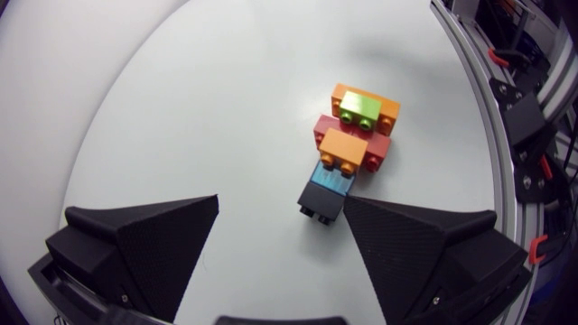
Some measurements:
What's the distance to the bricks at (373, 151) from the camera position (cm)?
About 14.6 cm
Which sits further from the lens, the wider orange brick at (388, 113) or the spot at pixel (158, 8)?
The spot at pixel (158, 8)
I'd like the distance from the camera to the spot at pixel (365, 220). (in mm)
About 88 mm
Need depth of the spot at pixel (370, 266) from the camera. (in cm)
About 7.6 cm
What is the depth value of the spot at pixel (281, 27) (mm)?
About 333 mm
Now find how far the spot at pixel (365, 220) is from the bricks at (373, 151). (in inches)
About 2.9 in
